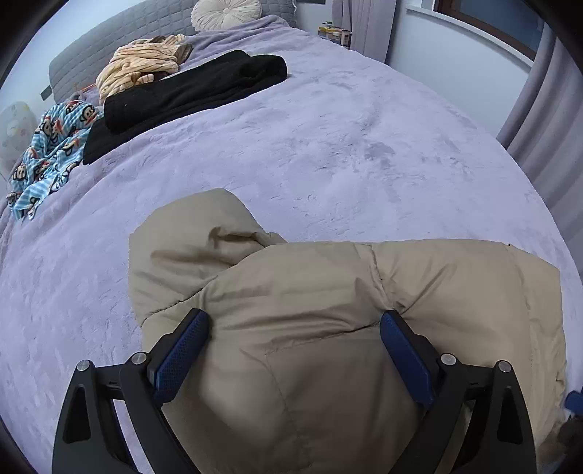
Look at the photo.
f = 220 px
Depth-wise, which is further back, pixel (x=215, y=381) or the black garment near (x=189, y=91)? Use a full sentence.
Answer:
Of the pair pixel (x=215, y=381) and the black garment near (x=189, y=91), the one farther out is the black garment near (x=189, y=91).
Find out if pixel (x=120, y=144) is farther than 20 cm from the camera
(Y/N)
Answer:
Y.
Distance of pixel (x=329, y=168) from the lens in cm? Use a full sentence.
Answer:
In this image, the depth of pixel (x=329, y=168) is roughly 25.9 cm.
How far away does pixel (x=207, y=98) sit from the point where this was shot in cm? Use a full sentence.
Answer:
Pixel (x=207, y=98) sits 37.4 cm from the camera.
